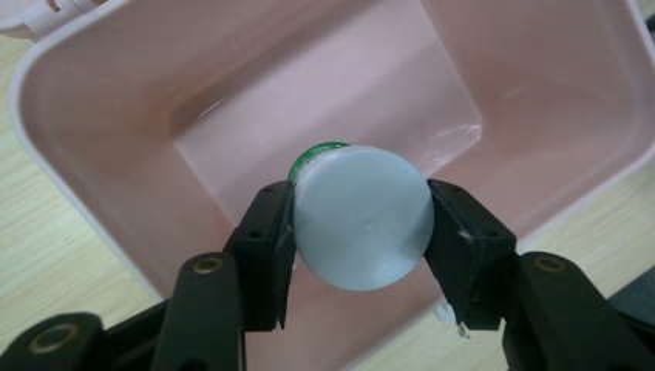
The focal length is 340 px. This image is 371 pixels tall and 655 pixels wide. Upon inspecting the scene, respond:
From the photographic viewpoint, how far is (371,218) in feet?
0.308

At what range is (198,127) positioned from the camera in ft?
0.761

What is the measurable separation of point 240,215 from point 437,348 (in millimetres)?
204

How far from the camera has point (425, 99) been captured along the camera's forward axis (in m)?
0.253

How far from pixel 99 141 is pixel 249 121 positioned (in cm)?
10.6

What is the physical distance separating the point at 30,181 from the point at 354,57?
23.6cm

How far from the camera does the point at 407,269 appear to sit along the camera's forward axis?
0.096 m

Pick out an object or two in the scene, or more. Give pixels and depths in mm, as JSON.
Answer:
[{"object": "grey bottle cap", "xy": [363, 217], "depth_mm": 94}, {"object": "pink box", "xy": [93, 139], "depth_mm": 139}]

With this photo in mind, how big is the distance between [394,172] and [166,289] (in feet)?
0.312

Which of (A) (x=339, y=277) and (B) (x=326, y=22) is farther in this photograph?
(B) (x=326, y=22)

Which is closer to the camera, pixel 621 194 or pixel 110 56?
pixel 110 56

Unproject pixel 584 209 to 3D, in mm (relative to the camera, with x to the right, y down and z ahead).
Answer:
(224, 21, 290)

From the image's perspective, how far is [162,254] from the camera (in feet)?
0.453

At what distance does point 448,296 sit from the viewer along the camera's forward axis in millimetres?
86

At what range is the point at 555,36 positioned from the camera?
0.171 metres

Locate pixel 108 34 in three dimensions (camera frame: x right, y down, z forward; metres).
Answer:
(-0.077, -0.053, 0.117)

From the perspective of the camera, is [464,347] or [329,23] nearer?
[329,23]

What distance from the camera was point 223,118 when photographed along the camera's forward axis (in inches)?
9.18
